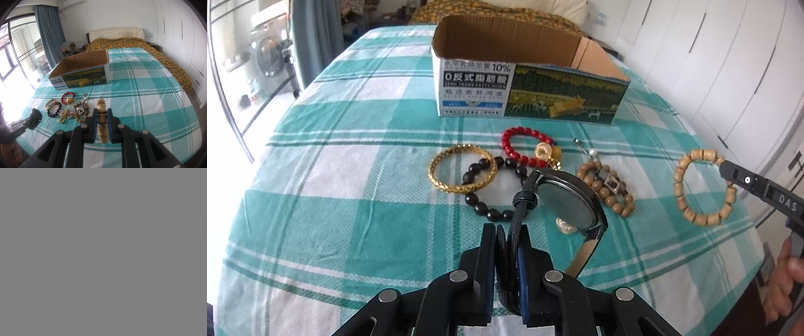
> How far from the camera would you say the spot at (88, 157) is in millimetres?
138
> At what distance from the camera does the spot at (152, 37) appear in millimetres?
1788
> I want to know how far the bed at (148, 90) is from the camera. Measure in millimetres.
255
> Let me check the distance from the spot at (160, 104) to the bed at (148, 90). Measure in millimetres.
71
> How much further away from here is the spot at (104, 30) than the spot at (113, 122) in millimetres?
1720
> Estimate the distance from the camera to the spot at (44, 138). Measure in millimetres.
177
